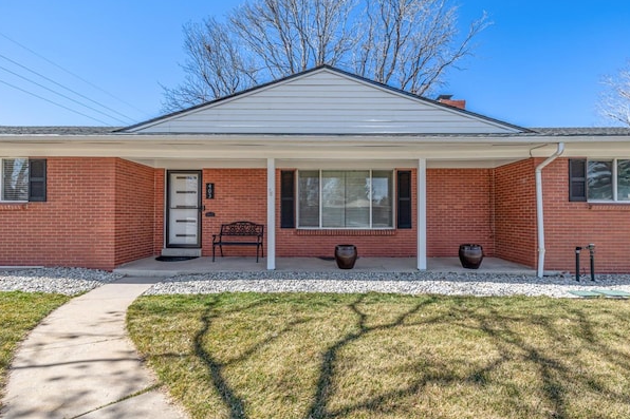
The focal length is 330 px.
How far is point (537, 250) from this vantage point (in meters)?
6.73

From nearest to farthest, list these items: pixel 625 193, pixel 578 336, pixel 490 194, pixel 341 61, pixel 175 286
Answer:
pixel 578 336, pixel 175 286, pixel 625 193, pixel 490 194, pixel 341 61

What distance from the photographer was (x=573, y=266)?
6.71m

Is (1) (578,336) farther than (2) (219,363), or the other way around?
(1) (578,336)

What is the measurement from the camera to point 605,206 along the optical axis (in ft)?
22.0

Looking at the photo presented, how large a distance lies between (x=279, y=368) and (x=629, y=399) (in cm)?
268

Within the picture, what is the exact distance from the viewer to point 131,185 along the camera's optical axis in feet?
25.6

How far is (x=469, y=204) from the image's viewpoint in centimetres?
889

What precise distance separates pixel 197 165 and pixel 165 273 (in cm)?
316

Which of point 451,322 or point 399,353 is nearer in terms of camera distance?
point 399,353

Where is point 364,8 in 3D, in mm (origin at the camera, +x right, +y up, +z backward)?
(2648, 10788, -17647)

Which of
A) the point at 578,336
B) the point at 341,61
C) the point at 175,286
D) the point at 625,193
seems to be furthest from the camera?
the point at 341,61

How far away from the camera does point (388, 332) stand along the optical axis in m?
3.59

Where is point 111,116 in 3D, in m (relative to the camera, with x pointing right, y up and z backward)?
(-14.22, 6.49, -23.31)

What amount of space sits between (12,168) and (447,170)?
10.3 metres

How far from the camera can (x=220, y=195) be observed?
29.7 ft

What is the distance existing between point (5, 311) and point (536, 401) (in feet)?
19.8

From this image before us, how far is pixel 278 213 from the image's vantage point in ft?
29.4

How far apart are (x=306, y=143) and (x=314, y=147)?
0.24 meters

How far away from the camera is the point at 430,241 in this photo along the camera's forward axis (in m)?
8.87

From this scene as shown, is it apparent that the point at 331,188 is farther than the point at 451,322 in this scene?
Yes

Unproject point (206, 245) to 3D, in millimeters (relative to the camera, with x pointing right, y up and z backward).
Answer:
(-2968, -990, -9020)

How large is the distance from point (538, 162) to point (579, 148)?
81 centimetres
